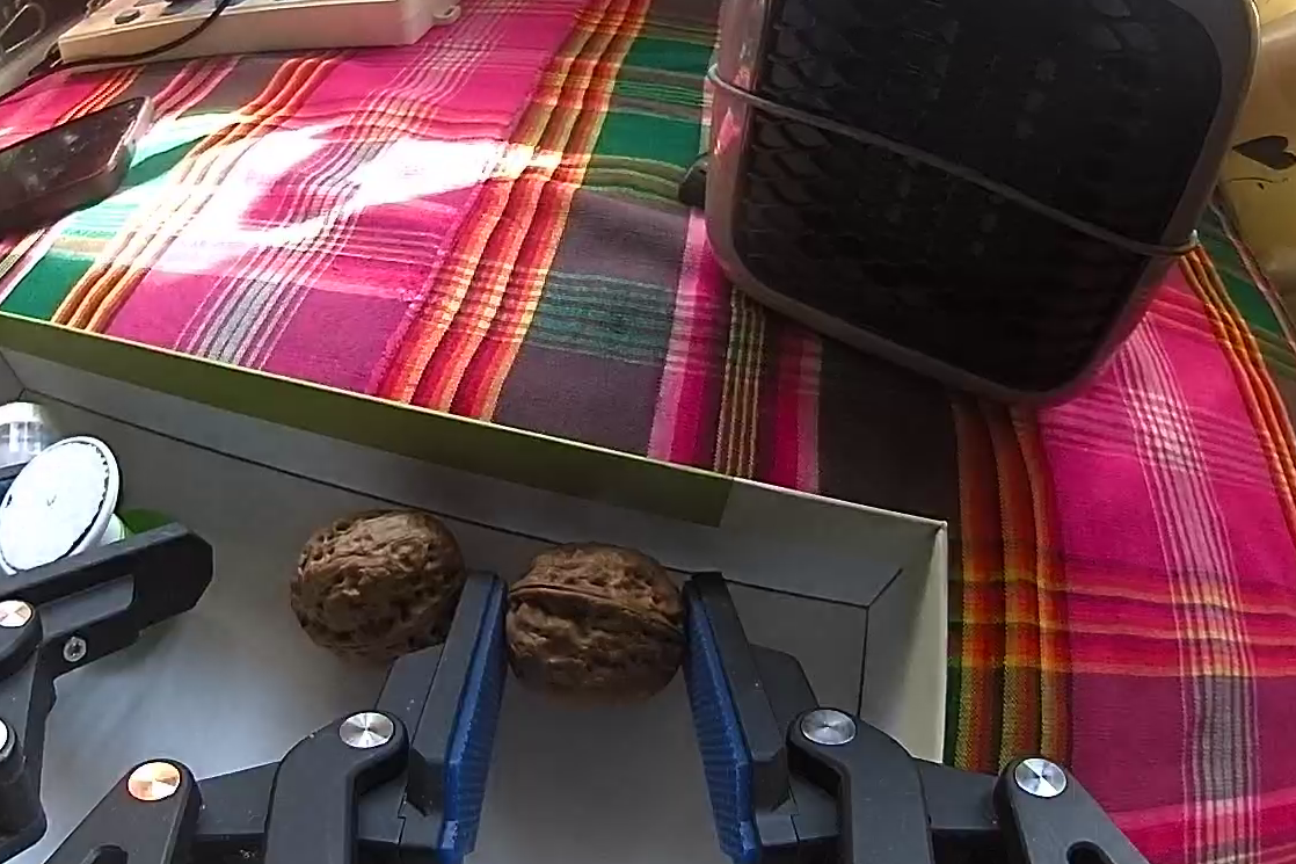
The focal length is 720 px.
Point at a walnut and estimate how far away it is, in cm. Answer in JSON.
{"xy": [595, 617], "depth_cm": 10.7}
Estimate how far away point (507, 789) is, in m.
0.114
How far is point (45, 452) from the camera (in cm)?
11.7
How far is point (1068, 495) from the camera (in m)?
0.153
